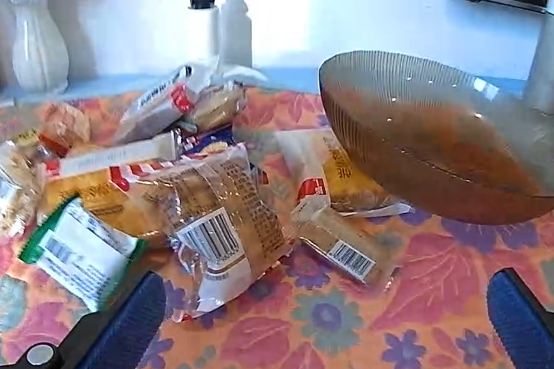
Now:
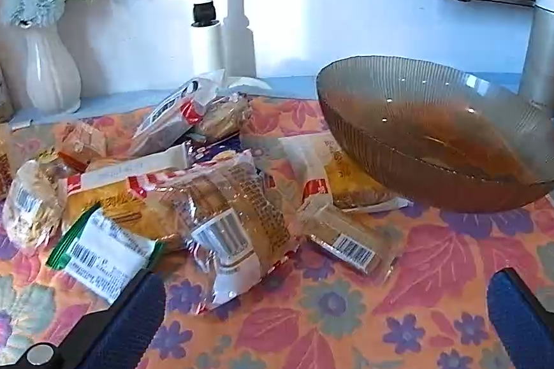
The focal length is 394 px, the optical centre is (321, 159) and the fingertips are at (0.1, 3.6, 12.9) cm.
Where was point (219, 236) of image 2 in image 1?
[208, 237]
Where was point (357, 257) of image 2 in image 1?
[356, 266]
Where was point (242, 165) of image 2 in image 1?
[235, 160]
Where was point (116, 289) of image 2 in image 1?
[93, 289]
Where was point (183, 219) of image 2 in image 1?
[167, 216]
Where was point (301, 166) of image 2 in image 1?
[297, 163]
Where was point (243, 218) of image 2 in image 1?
[235, 219]
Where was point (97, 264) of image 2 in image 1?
[72, 260]
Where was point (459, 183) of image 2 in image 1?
[465, 191]
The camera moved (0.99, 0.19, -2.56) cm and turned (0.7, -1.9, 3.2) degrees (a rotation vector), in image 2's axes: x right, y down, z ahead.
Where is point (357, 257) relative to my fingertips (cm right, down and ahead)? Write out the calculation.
Same point in image 1: (356, 266)
Lens distortion: small
Without the rotation = (356, 266) rotated by (-0.7, 1.9, -3.2) degrees = (375, 269)
Disparity in x = 375 - 357 = 18 px
Pixels from centre = 375 - 321 = 54 px
Depth = (focal length × move right - pixels from centre × move ahead) / disparity = (394 × 0.99 - 54 × (-2.56)) / 18 = (390.06 - (-138.24)) / 18 = 528.3 / 18 = 29.3 cm
Right of the camera ≈ 2.8 cm
Down from the camera ≈ 7.5 cm
From the fingertips = (right, down, depth) - fingertips = (2.8, 7.5, 29.3) - (0.1, 3.6, 12.9) = (2.7, 3.9, 16.4) cm
Between the fingers? no
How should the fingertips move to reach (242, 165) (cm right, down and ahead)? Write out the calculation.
Same point in image 1: (235, 160)
Lens distortion: small
Without the rotation = (235, 160) rotated by (-0.7, 1.9, -3.2) degrees = (249, 169)
Disparity in x = 249 - 242 = 7 px, too small to triangulate
Depth ≈ 29.0 cm
Right of the camera = (x - centre x) × depth / focal length = (242 - 321) × 29.0 / 394 = -5.8 cm
Down from the camera = (y - centre y) × depth / focal length = (165 - 159) × 29.0 / 394 = 0.4 cm
From the fingertips = (right, down, depth) - fingertips = (-5.8, 0.4, 29.0) - (0.1, 3.6, 12.9) = (-5.9, -3.2, 16.1) cm
Between the fingers? no
